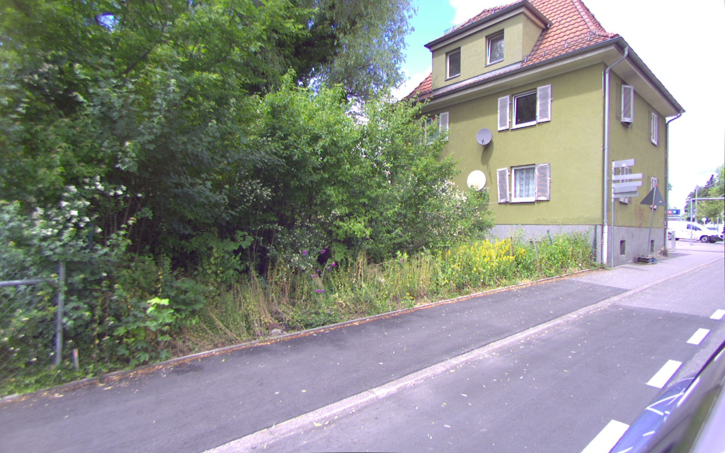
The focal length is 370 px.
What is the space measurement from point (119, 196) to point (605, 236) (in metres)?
13.3

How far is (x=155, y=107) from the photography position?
3.72 metres

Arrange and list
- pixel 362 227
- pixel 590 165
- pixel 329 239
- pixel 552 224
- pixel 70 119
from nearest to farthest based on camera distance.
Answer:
pixel 70 119
pixel 362 227
pixel 329 239
pixel 590 165
pixel 552 224

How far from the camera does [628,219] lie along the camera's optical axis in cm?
1369

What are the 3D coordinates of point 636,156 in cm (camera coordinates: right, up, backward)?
(1065, 243, -1435)

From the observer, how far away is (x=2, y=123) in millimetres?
3576

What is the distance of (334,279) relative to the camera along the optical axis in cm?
661

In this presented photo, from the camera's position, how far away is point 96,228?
11.9ft

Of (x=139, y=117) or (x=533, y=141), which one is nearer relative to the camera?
(x=139, y=117)

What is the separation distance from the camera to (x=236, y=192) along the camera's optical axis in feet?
19.1

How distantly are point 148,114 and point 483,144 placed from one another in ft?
45.1

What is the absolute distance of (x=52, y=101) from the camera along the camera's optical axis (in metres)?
3.91

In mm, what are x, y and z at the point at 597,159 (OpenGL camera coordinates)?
(7851, 1983, -12291)

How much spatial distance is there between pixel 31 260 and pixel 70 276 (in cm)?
31

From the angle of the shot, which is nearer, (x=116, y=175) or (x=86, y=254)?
(x=86, y=254)

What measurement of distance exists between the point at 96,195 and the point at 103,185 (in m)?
0.32

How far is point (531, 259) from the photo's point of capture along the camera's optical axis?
9536 millimetres

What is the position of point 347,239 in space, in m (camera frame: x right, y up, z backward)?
(-0.21, -0.33, -7.41)

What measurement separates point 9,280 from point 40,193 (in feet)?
2.98

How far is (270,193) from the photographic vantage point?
20.3 ft

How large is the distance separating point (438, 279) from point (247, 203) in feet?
13.2

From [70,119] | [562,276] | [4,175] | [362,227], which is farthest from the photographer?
[562,276]

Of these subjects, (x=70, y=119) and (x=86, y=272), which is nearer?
(x=86, y=272)
